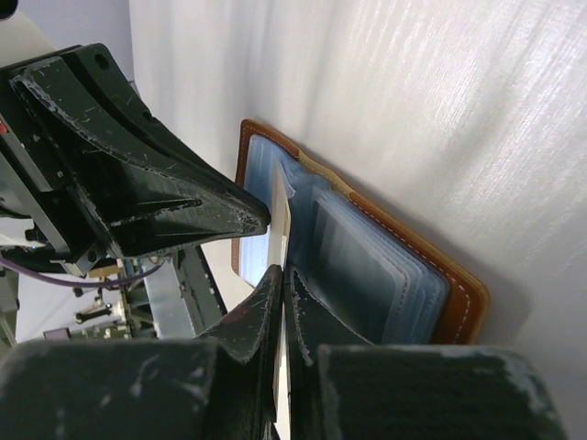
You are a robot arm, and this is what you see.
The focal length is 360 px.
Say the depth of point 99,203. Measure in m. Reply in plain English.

Looking through the camera, point 99,203 is about 0.18 m away.

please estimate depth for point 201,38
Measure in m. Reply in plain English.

The distance from the camera to point 201,38 is 0.27 m.

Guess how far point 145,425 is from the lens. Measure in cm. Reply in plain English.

The distance between the lens and point 145,425 is 3 cm.

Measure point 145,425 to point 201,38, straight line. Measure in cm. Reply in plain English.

Measured point to point, point 145,425 and point 201,38 are 29 cm apart.

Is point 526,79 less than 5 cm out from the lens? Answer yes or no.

No

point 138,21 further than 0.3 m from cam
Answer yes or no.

Yes

